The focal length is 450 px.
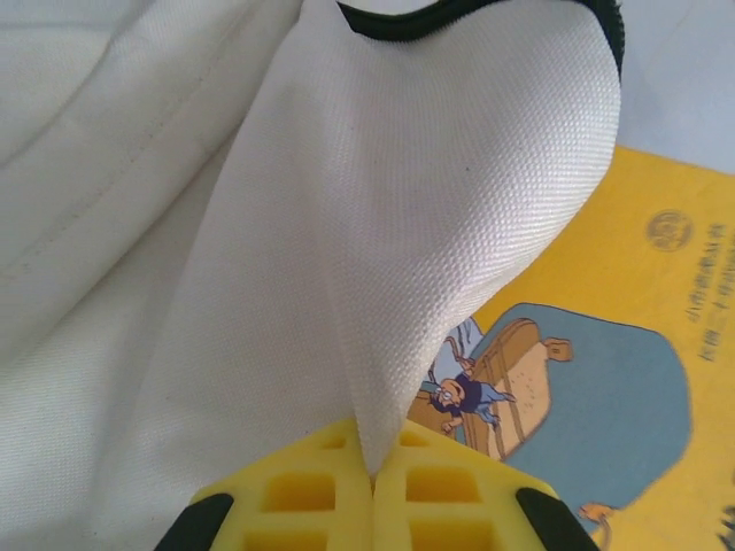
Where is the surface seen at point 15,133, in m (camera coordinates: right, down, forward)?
(-0.105, -0.042, 0.133)

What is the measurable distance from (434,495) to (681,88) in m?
0.416

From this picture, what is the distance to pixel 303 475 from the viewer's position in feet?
0.234

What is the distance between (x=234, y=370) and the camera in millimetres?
123

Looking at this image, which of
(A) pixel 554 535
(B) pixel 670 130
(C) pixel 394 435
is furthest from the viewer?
(B) pixel 670 130

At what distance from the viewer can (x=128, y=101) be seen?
146mm

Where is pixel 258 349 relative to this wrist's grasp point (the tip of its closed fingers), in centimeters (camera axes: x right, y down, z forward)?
(-3.1, -1.5, 2.8)

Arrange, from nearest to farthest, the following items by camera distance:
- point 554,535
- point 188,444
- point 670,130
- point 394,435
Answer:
point 554,535 → point 394,435 → point 188,444 → point 670,130

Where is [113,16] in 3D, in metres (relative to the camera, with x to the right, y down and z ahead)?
(-0.085, -0.086, 0.148)

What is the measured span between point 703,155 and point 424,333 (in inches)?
15.89

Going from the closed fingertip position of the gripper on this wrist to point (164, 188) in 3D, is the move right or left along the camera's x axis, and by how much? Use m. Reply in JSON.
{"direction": "left", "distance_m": 0.070}

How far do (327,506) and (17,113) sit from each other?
0.477 ft

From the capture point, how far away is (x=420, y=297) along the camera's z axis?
0.265 ft

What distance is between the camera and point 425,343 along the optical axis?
0.263 feet

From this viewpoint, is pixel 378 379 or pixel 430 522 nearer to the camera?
pixel 430 522

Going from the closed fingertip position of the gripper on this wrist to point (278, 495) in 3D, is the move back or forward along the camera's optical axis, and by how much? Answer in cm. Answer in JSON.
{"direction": "back", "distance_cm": 2.6}

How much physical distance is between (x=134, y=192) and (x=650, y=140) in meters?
0.357

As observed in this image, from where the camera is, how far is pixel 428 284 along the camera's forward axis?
0.266ft

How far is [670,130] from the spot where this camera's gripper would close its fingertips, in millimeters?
378

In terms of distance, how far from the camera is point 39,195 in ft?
0.437

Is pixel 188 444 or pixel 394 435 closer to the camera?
pixel 394 435

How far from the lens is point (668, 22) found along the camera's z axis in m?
0.355

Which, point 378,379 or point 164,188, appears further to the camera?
point 164,188

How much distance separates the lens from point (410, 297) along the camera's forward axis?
8.1cm

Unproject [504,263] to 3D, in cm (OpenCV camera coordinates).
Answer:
(2.6, -0.2, 8.5)

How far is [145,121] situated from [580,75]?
130mm

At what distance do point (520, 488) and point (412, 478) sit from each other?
0.053ft
